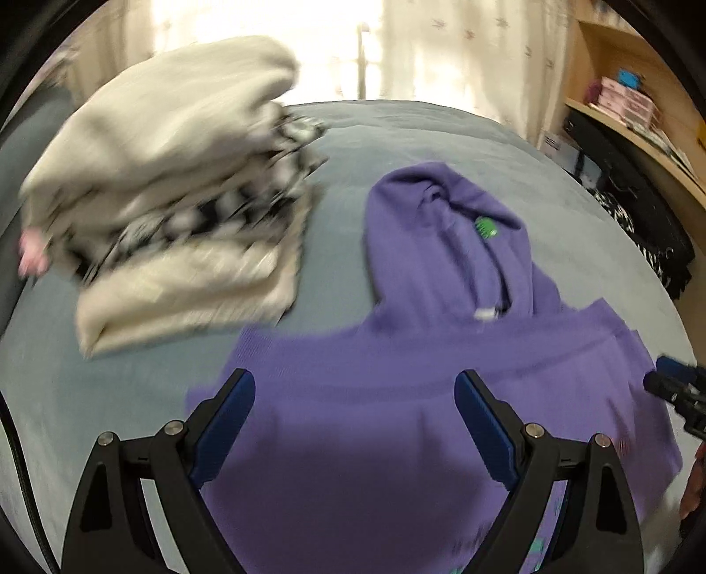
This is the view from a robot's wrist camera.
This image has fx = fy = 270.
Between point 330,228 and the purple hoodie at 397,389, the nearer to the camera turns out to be the purple hoodie at 397,389.
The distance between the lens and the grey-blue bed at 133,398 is 18.5cm.
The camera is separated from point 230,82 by 16.1cm.
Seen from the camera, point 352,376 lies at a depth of 19.6cm.
